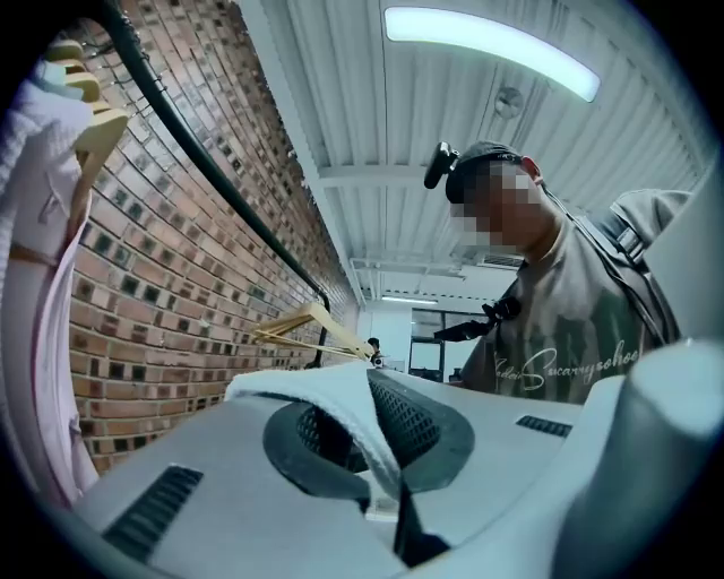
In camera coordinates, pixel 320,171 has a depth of 144.0 centimetres.
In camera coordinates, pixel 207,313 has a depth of 51.9 centimetres.
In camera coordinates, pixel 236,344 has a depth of 67.2 centimetres.
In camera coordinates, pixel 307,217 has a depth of 125.6 centimetres.
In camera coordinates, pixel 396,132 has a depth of 108.0 centimetres.
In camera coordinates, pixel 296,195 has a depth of 106.0 centimetres.
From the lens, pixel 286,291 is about 108.8 centimetres away.
